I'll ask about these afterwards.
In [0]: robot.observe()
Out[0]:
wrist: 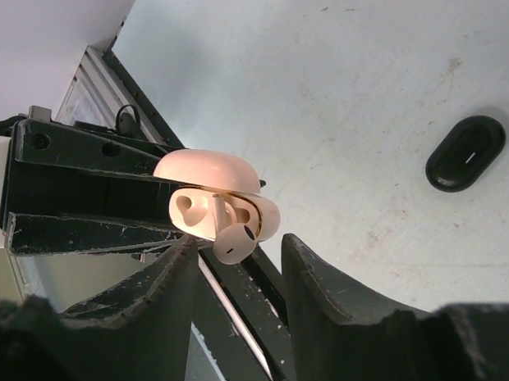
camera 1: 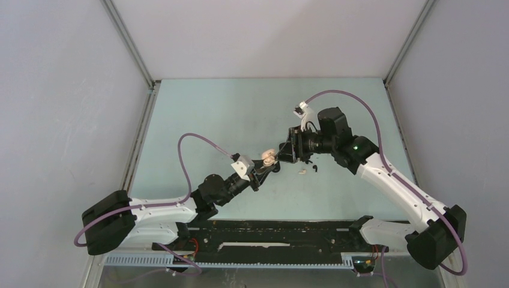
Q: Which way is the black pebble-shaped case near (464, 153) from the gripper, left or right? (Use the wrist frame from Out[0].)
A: right
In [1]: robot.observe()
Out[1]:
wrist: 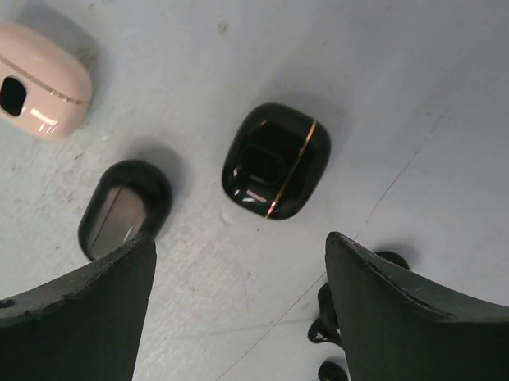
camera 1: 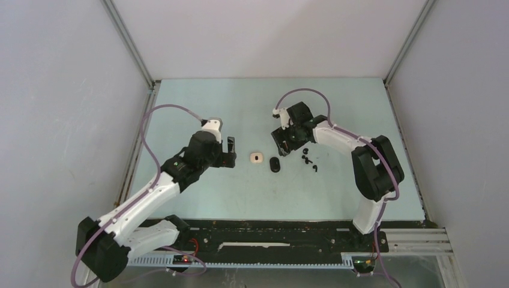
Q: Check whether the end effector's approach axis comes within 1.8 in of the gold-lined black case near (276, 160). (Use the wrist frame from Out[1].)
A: yes
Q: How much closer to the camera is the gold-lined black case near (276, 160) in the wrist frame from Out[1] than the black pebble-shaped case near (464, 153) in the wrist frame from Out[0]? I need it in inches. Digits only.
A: 4.7
